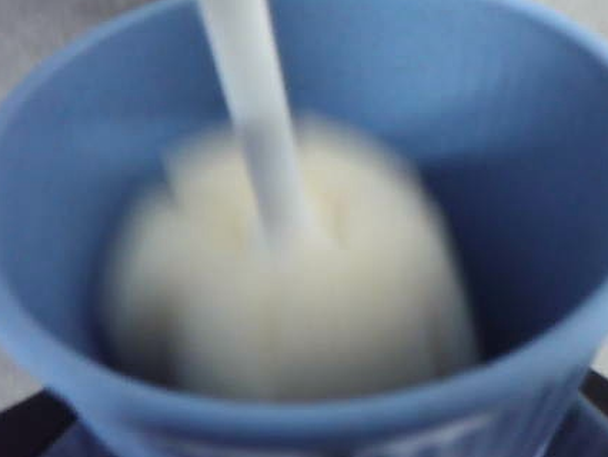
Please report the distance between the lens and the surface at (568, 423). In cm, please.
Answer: Approximately 10 cm.
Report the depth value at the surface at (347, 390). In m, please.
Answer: Around 0.09 m.
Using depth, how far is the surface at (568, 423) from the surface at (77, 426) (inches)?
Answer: They're about 3 in apart.
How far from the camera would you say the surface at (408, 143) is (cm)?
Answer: Roughly 12 cm.
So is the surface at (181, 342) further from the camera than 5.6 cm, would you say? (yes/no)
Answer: Yes
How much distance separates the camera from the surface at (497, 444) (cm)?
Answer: About 6 cm from the camera.
